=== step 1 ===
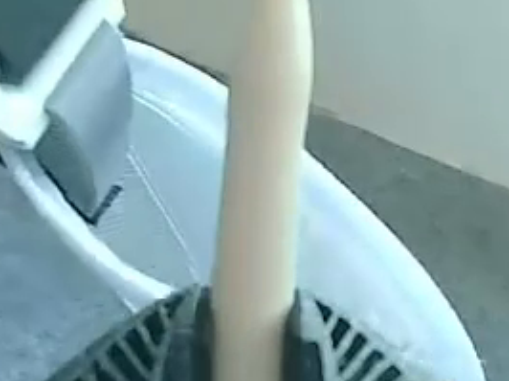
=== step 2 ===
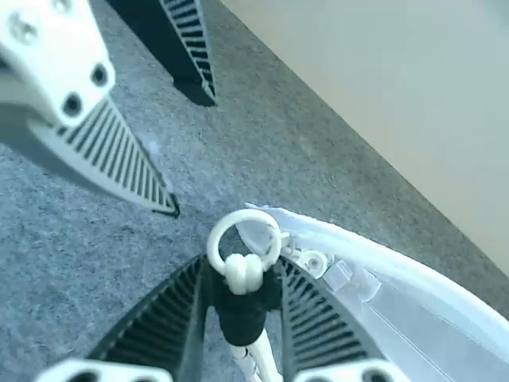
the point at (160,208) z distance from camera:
12.8 cm.
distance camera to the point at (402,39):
44.0 cm.
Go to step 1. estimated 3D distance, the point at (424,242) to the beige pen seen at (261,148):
39.8 cm.
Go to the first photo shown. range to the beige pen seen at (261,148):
12.0 cm.
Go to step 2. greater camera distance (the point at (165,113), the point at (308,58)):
The point at (308,58).
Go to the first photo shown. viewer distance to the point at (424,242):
50.4 cm.
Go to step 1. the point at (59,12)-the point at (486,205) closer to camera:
The point at (59,12).
